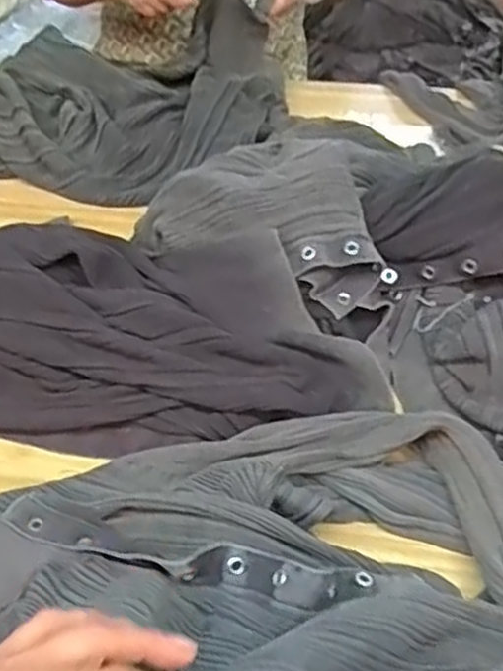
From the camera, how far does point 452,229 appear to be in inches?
25.38

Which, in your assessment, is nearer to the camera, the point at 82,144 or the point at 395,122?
the point at 82,144

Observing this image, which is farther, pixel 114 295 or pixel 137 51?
pixel 137 51

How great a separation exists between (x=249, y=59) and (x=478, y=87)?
273 mm

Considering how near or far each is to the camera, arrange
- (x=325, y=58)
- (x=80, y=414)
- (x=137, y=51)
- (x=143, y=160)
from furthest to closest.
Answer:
(x=325, y=58), (x=137, y=51), (x=143, y=160), (x=80, y=414)

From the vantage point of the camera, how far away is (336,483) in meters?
0.537

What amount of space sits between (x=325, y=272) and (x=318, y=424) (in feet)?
0.421

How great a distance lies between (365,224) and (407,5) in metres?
1.721

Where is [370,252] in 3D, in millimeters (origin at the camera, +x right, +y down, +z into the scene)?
(93, -64, 613)

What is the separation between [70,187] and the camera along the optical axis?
0.811 meters

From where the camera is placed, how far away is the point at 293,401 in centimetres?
56.7

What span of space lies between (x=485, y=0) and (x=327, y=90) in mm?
1450

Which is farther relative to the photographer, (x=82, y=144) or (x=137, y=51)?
(x=137, y=51)

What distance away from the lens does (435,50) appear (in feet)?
7.093

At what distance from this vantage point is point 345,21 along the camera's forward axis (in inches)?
91.47

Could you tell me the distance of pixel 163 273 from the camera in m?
0.618

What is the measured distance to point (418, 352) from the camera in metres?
0.637

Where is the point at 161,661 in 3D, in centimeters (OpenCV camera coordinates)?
(-3.9, 14.2, 31.7)

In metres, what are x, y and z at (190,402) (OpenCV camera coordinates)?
(-0.046, 0.051, 0.563)

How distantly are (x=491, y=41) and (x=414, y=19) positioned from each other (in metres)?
0.260

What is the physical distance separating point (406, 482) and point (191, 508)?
6.28 inches

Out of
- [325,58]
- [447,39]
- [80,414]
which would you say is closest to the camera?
[80,414]

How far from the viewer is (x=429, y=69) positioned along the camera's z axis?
2.162 meters
